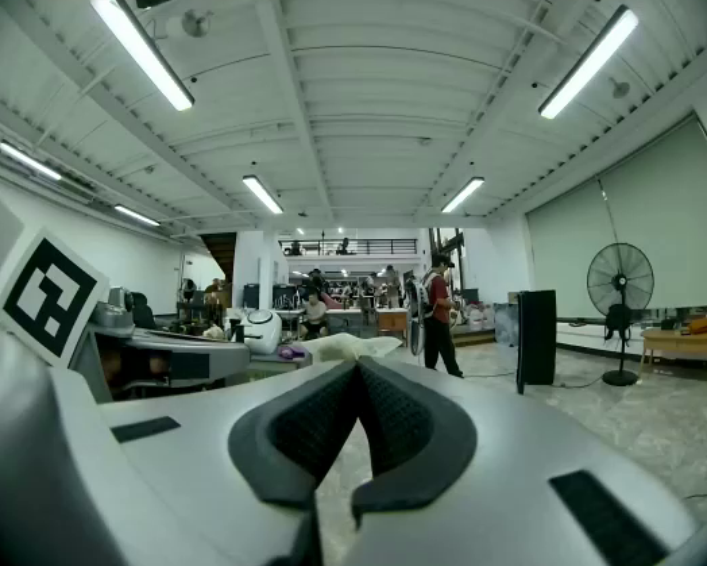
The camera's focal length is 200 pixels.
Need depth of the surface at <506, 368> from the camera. 225.2 cm.
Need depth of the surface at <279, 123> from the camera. 164.6 cm.
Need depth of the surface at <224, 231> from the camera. 412.9 cm.
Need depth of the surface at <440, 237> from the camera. 516.2 cm.
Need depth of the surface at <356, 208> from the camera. 383.2 cm.
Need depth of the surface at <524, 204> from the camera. 294.7 cm.
